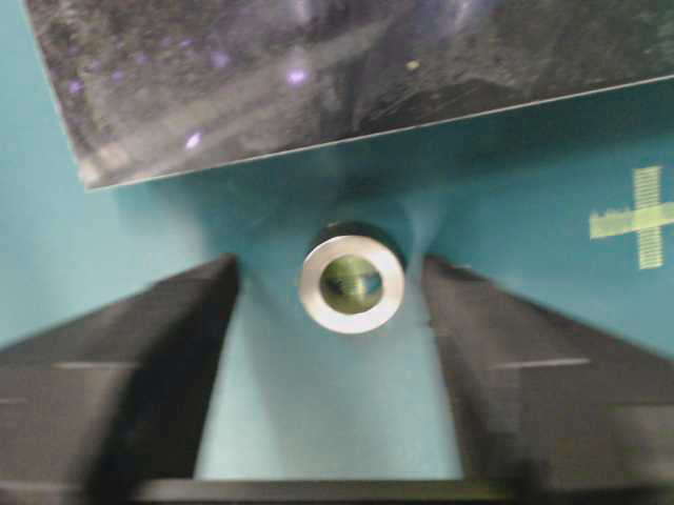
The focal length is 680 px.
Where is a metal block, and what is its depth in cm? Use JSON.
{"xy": [316, 73], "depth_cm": 12.5}
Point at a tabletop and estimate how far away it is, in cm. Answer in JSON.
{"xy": [316, 420], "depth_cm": 18.4}
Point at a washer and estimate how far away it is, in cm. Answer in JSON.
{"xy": [351, 284], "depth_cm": 16.7}
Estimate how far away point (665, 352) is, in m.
0.168
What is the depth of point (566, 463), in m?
0.078
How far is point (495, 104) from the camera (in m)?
0.124
